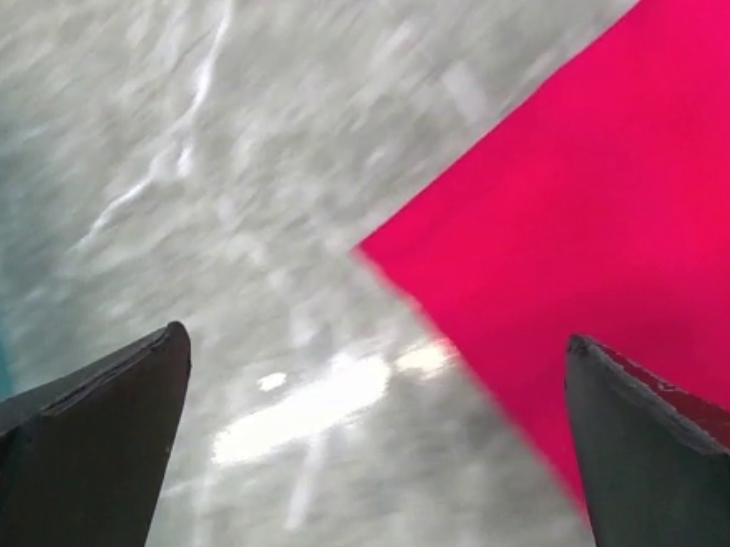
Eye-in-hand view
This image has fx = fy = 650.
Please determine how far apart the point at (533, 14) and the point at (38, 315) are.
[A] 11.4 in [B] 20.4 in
[A]
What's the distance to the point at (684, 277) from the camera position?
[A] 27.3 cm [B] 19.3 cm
[A]
